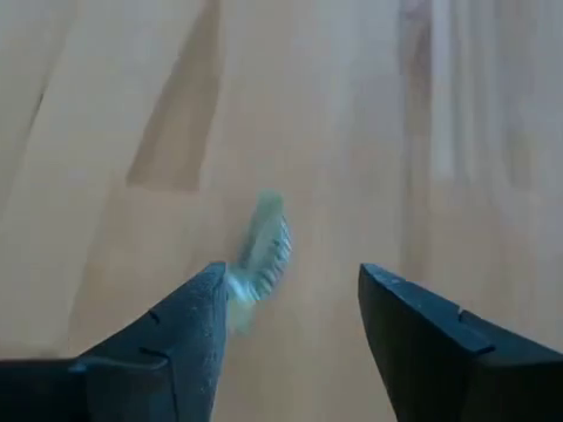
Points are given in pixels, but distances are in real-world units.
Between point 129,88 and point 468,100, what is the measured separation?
0.496 ft

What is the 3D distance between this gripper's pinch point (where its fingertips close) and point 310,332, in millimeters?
39

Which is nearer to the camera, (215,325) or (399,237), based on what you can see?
(215,325)

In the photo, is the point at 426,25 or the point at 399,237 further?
the point at 426,25

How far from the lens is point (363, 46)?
0.18m

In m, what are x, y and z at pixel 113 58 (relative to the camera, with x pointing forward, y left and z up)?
(0.177, 0.081, 0.073)

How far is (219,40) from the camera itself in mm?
179

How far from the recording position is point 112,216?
0.15 meters

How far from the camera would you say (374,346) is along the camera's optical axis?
0.312 feet

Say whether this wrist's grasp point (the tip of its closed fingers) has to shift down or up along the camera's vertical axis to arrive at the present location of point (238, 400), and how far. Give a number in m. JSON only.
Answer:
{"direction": "down", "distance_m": 0.047}

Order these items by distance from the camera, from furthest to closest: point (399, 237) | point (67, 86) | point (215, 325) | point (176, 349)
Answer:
point (67, 86) > point (399, 237) > point (215, 325) > point (176, 349)

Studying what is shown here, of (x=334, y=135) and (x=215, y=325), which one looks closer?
(x=215, y=325)

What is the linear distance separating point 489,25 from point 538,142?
0.06 m

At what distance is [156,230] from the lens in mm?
151

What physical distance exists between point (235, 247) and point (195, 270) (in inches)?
0.70

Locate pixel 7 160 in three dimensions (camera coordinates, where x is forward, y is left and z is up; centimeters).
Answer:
(16.1, 12.2, 2.3)

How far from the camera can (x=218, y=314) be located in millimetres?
90

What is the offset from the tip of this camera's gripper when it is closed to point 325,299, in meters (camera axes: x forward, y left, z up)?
(0.033, -0.011, -0.014)

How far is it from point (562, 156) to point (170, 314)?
167 millimetres

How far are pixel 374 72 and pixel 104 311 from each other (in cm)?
15.2

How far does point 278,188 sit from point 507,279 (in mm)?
93

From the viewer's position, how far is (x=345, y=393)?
13.3 centimetres

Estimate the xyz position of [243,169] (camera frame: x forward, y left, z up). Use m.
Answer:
(0.159, 0.016, 0.017)

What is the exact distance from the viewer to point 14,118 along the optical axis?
167mm

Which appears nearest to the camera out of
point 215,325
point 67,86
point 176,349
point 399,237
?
point 176,349

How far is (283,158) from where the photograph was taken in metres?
0.16

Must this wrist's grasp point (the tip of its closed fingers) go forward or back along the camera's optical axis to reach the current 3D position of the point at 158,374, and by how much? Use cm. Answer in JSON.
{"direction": "back", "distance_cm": 5.6}
